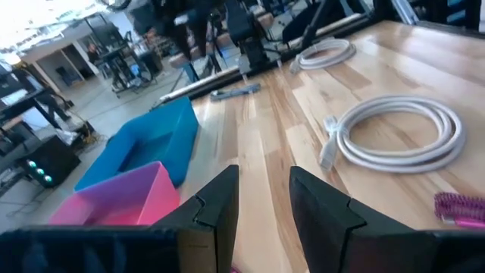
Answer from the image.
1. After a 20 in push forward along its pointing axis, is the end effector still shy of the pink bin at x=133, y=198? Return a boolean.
False
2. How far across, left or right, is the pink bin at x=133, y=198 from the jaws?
Approximately 19.4 cm to the left.
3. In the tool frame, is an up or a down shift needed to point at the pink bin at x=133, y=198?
It's down.
